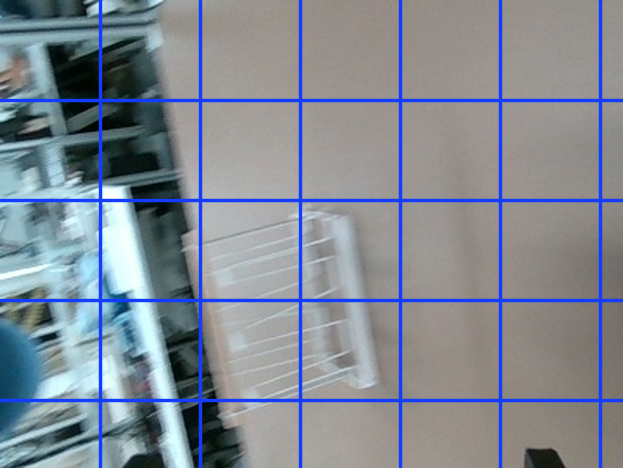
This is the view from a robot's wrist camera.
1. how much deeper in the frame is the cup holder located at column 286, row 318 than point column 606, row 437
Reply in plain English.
The depth gap between point column 606, row 437 and the farther cup holder located at column 286, row 318 is 0.540 m.
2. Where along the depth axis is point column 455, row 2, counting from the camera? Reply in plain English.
Point column 455, row 2 has a depth from the camera of 0.498 m.
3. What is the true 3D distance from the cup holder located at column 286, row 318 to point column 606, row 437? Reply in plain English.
The distance separating the cup holder located at column 286, row 318 and point column 606, row 437 is roughly 0.603 m.
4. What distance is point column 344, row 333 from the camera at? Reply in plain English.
Point column 344, row 333 appears at a camera distance of 0.836 m.
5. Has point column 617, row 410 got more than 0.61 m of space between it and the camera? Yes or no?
no
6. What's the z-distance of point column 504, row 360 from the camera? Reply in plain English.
In camera coordinates, point column 504, row 360 has a depth of 0.539 m.
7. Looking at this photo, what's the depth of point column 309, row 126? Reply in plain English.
The estimated depth of point column 309, row 126 from the camera is 0.795 m.
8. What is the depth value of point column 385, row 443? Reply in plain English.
The distance between the camera and point column 385, row 443 comes out to 0.805 m.
